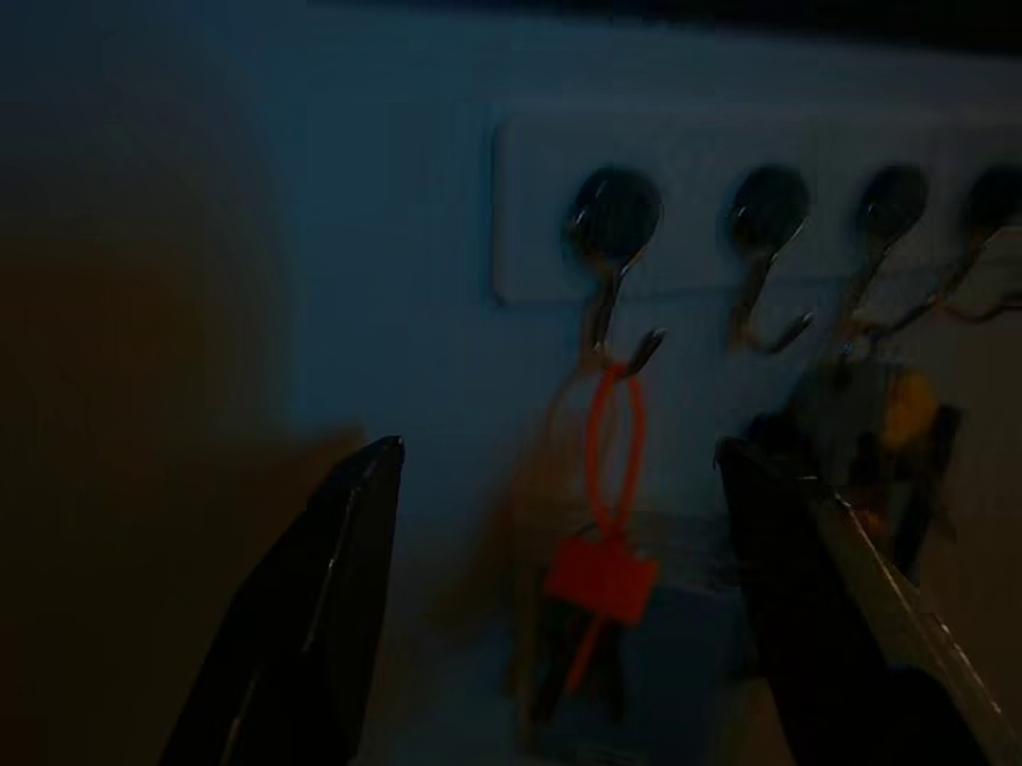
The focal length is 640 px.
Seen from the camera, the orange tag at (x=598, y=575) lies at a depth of 13 centimeters.
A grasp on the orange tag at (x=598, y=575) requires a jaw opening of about 2 centimeters.
